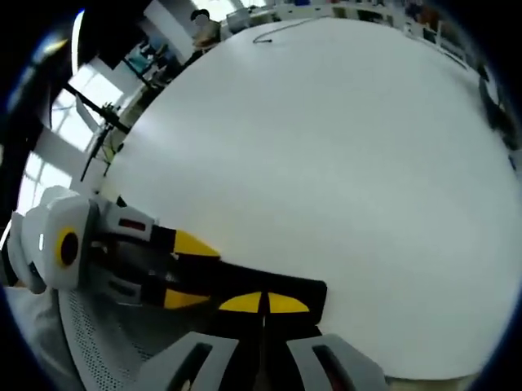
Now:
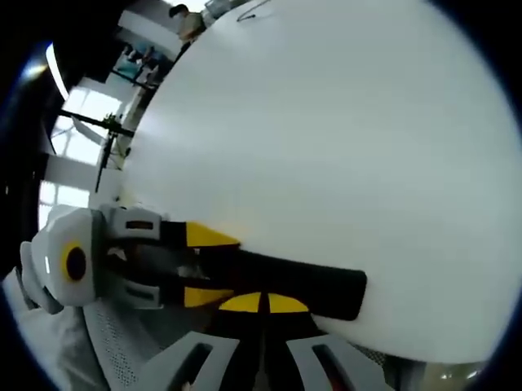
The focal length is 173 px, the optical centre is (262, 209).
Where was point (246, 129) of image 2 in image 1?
[239, 149]
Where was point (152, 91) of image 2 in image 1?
[156, 92]
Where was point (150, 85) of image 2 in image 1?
[153, 85]
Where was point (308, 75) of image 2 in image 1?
[304, 107]
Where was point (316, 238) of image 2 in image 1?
[289, 255]
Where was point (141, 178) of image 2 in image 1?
[129, 176]
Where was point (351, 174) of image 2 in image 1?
[327, 202]
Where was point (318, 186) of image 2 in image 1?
[296, 209]
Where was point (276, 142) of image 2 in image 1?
[265, 165]
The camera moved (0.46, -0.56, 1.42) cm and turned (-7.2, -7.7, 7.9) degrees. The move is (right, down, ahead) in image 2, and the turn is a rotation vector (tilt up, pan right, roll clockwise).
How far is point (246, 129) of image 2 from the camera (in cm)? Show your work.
Match in image 1: (239, 149)
Lens distortion: too large to triangulate
Depth by eye ≈ 18.2 cm
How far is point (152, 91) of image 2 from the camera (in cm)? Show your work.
Match in image 1: (156, 92)
Lens distortion: too large to triangulate
Depth by eye ≈ 148.2 cm
